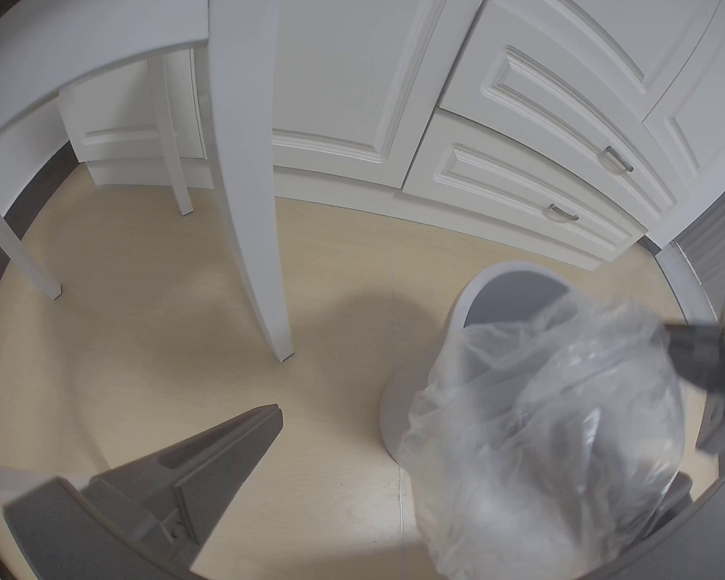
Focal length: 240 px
- lens-to-spot at pixel (267, 389) distance (mm): 313
- the spot at pixel (531, 269) distance from viewpoint (mm): 188
- distance camera to the spot at pixel (195, 295) (mm): 358
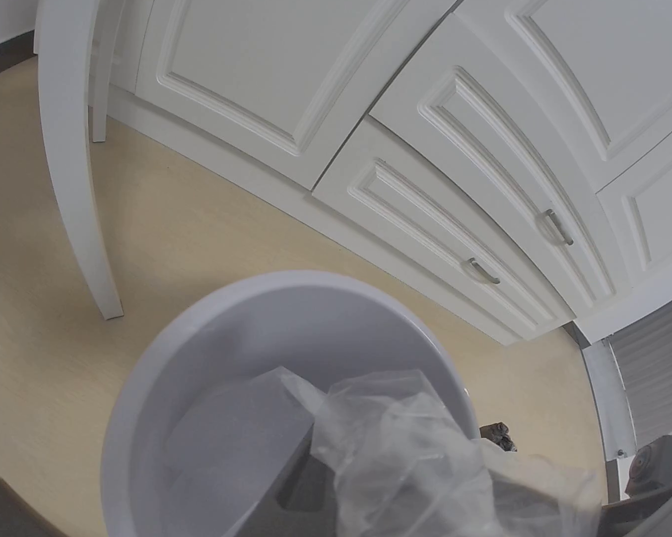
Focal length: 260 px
- lens-to-spot at pixel (484, 84) distance (mm): 275
- the spot at pixel (249, 182) distance from viewpoint (mm): 489
- distance camera to the spot at pixel (529, 304) (mm): 572
